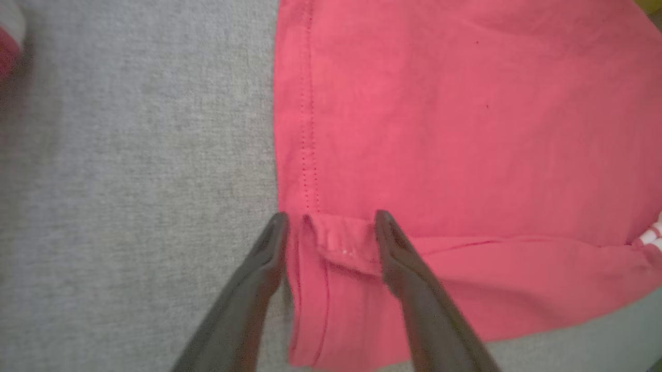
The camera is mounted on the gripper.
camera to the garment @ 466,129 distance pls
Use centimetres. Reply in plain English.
The distance from the camera to the garment @ 466,129 is 14.1 centimetres.
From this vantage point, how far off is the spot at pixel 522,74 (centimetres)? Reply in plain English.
In this image, the depth of the spot at pixel 522,74 is roughly 16.5 centimetres.
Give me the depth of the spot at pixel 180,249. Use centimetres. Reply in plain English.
Looking through the camera, the spot at pixel 180,249 is about 9.2 centimetres away.
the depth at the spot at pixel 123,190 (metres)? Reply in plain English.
The estimated depth of the spot at pixel 123,190 from the camera is 0.088 metres.
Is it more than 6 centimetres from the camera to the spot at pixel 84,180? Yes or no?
Yes.
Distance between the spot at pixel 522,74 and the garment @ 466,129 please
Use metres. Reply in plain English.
The segment joining the spot at pixel 522,74 and the garment @ 466,129 has a length of 0.073 metres.
